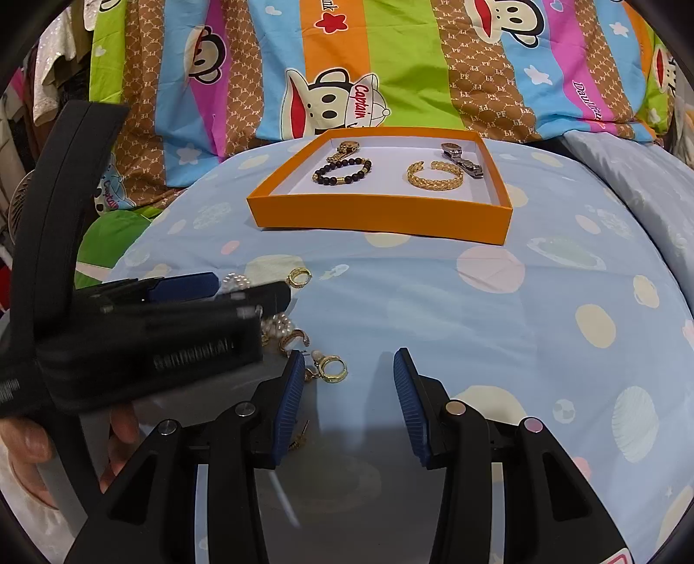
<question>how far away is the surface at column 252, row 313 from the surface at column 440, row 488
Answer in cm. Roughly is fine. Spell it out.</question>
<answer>ten centimetres</answer>
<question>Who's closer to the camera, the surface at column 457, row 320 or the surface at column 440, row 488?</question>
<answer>the surface at column 440, row 488</answer>
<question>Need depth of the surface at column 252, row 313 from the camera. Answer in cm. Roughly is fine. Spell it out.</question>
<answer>nine centimetres</answer>
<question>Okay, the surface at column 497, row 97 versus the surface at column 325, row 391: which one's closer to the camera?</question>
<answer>the surface at column 325, row 391</answer>
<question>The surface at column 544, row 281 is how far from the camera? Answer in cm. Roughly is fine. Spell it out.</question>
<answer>fourteen centimetres</answer>
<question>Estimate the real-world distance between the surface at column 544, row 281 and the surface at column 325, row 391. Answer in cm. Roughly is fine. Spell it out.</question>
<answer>fifteen centimetres</answer>
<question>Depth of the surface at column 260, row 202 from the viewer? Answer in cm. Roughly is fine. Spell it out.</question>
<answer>twenty centimetres</answer>
